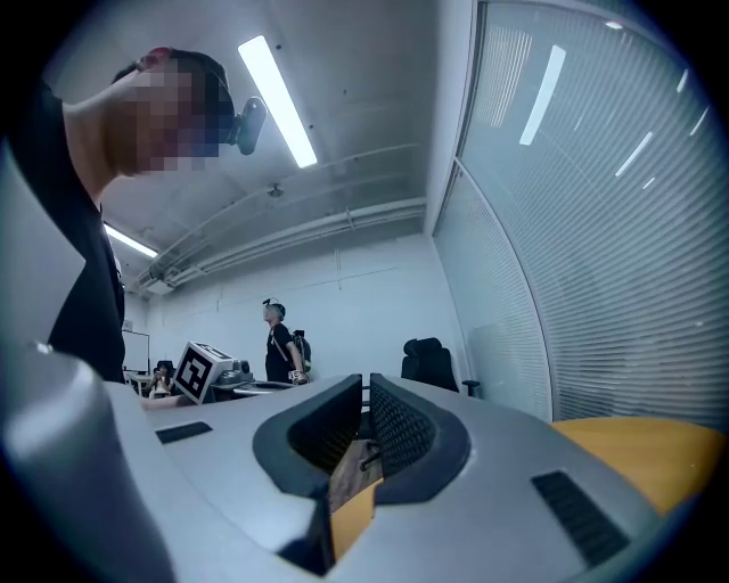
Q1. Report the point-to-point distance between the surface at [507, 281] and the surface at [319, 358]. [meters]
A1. 2.12 meters.

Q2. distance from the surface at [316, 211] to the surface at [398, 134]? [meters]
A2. 1.67 meters.

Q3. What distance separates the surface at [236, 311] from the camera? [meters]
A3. 2.56 meters.

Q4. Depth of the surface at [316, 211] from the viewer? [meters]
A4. 2.61 meters.

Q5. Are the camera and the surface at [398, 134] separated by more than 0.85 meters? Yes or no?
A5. Yes.

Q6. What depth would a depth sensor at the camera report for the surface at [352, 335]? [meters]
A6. 2.13 meters.

